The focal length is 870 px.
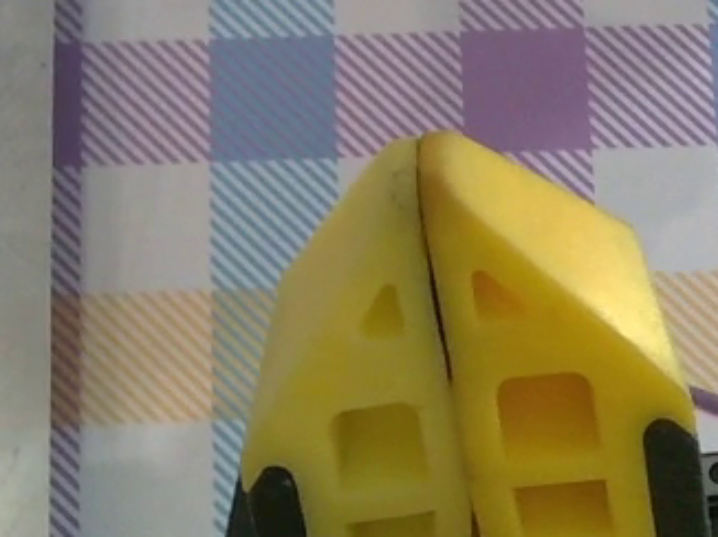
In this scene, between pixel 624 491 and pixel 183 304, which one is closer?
pixel 624 491

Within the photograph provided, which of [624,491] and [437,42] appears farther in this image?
[437,42]

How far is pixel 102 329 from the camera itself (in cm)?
59.8

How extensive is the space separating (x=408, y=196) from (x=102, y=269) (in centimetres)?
54.5

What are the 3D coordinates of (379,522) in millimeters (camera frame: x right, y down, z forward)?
(2, 29, 98)

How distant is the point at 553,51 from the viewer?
59.9 cm

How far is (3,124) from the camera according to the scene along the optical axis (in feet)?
1.545

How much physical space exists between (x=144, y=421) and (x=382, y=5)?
1.080 feet

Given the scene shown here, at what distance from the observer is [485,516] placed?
93mm

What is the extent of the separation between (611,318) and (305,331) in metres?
0.032

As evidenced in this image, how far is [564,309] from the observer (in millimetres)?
86

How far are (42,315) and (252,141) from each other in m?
0.184

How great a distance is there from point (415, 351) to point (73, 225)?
555mm

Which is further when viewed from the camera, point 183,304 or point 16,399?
point 183,304

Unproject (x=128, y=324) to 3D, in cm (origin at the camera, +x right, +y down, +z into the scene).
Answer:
(-15.3, 3.8, 59.8)

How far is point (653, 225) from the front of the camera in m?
0.579

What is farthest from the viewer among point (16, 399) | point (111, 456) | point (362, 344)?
point (111, 456)

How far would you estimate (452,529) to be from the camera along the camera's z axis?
3.73 inches

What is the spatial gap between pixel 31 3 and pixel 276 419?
481 mm

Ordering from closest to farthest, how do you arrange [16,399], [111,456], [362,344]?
[362,344], [16,399], [111,456]

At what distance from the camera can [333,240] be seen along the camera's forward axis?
98 mm

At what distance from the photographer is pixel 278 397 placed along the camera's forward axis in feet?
0.306

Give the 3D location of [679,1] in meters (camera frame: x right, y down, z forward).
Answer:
(0.227, -0.190, 0.594)
